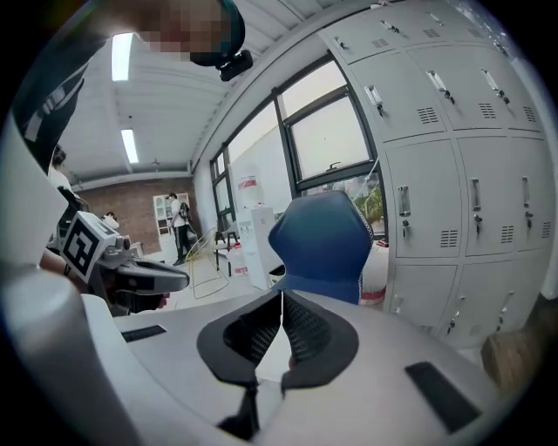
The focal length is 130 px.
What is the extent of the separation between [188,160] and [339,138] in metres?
4.225

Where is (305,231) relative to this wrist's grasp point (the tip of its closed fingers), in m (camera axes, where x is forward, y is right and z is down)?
(0.493, 0.113, -0.021)

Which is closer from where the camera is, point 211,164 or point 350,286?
point 350,286

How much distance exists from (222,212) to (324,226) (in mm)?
3184

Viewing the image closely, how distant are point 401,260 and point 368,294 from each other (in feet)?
1.144

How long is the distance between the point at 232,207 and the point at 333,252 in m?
2.662

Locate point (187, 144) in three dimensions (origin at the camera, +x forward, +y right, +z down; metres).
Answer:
(2.584, -2.376, -2.015)

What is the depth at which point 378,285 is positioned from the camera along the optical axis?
62.7 centimetres

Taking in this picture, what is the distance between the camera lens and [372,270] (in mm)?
666

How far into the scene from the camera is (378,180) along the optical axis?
104.1 centimetres

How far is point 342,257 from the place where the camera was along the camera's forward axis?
49.0cm

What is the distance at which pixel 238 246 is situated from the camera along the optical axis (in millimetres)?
1524

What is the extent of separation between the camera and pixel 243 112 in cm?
187.0

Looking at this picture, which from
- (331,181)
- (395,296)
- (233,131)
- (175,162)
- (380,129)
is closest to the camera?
(380,129)

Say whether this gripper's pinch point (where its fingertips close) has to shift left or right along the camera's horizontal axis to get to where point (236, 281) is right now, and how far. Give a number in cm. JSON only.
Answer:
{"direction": "left", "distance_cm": 62.2}

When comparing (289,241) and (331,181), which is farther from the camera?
(331,181)

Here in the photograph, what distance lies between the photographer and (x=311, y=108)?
1.203 meters

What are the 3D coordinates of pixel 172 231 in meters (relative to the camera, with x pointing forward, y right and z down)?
(3.097, -3.133, 0.199)

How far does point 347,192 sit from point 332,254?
1006 mm

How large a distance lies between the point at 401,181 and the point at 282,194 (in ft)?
5.028

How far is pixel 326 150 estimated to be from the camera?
1.269 meters

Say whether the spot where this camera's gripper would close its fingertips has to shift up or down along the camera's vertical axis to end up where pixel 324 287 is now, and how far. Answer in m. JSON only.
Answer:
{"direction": "down", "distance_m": 0.225}

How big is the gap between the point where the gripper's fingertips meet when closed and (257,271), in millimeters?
1288

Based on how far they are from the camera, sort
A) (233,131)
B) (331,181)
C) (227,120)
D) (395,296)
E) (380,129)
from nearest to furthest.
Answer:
(380,129)
(395,296)
(331,181)
(227,120)
(233,131)

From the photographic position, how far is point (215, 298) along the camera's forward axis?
133.9cm

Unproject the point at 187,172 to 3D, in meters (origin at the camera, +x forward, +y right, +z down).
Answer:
(3.447, -2.960, -1.610)

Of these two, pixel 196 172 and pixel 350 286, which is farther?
pixel 196 172
